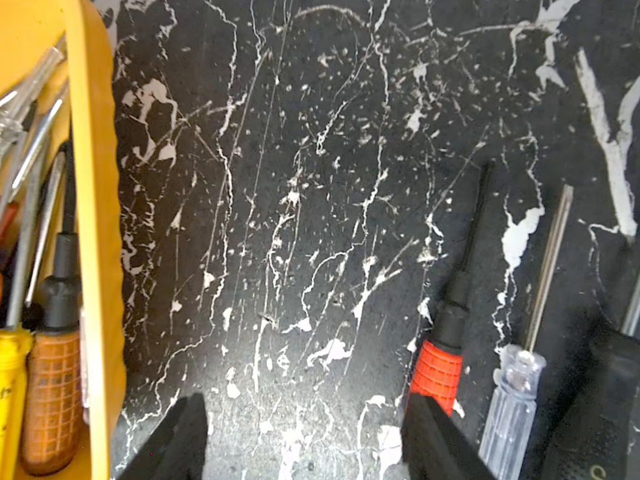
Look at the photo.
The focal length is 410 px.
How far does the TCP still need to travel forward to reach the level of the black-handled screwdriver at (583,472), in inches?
1.4 in

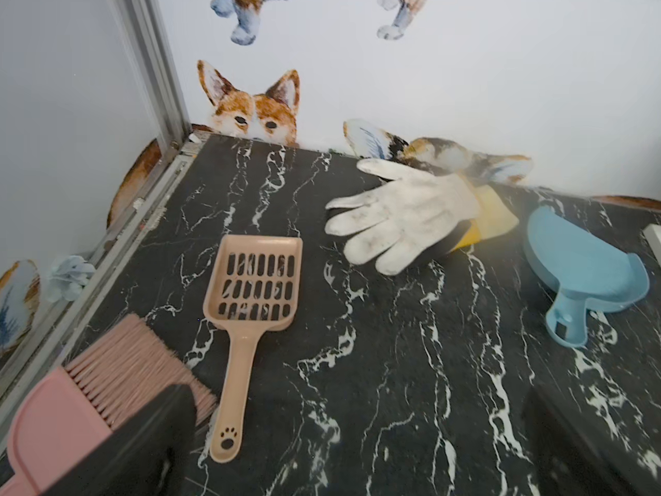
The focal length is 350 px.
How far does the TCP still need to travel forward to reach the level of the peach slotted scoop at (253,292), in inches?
8.8 in

